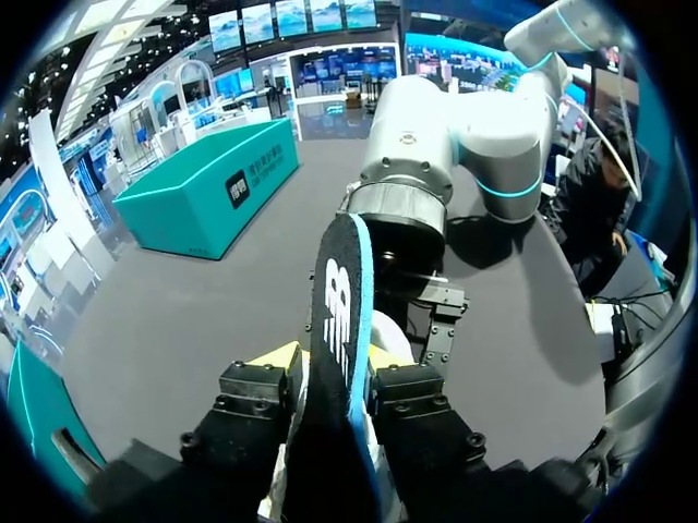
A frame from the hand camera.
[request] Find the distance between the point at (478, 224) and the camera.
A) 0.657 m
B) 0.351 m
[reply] B
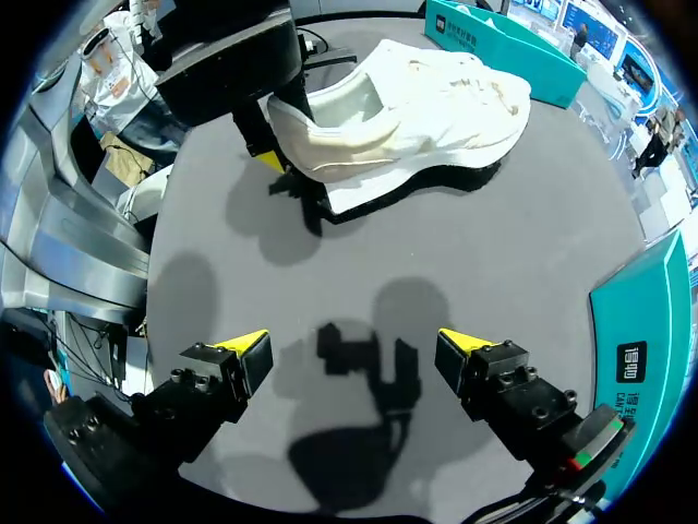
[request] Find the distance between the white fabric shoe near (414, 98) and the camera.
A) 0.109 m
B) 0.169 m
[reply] B
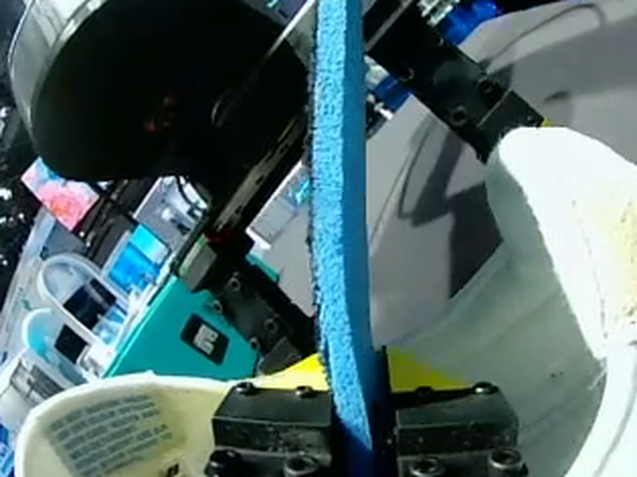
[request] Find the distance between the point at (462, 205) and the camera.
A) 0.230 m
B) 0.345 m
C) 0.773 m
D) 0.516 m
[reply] B
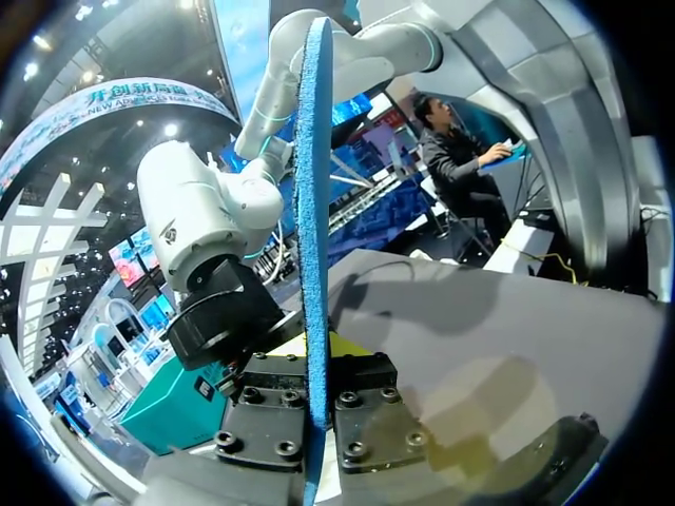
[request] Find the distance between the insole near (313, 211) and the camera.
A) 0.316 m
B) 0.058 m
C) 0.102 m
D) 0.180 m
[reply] B
